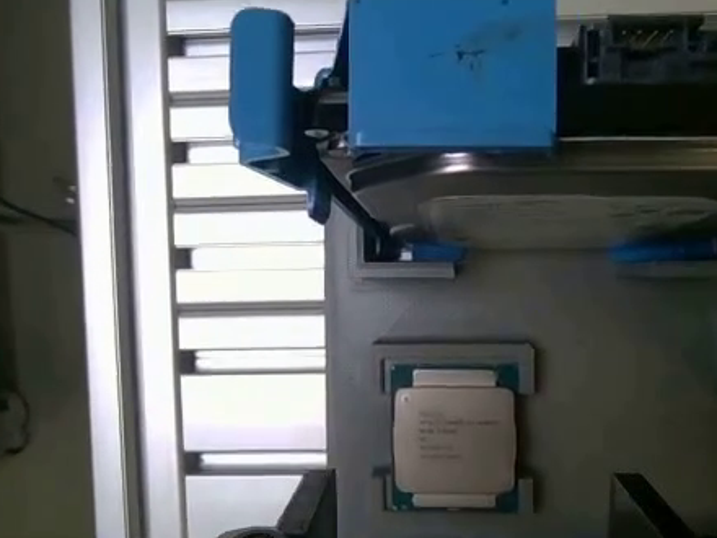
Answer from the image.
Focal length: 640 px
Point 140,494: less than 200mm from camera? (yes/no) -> no
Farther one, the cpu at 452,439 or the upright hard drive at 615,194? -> cpu
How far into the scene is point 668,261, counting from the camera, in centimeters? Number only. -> 20.6
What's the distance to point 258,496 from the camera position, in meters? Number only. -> 0.248
